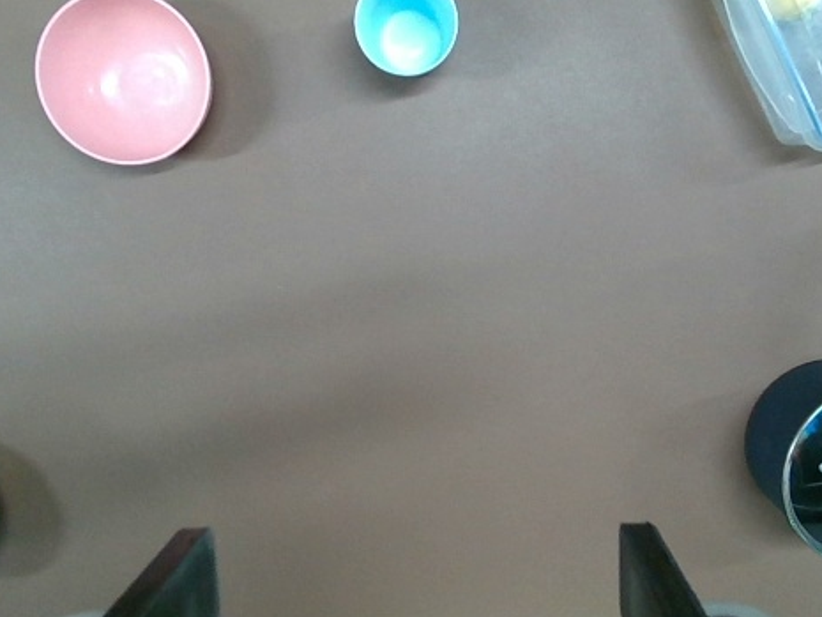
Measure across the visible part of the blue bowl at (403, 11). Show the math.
True span ≈ 8.0 cm
Edge pixels: (354, 22), (456, 22)
Span in pixels = 456 − 354 = 102 px
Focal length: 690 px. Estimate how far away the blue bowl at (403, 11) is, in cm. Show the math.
Depth = focal length × true span ÷ span in pixels = 690 × 8.0 ÷ 102 = 54.1 cm
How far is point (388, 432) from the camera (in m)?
0.632
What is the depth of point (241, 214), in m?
0.596
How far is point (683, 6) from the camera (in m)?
0.575
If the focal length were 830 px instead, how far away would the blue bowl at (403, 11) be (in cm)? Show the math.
Depth = focal length × true span ÷ span in pixels = 830 × 8.0 ÷ 102 = 65.1 cm
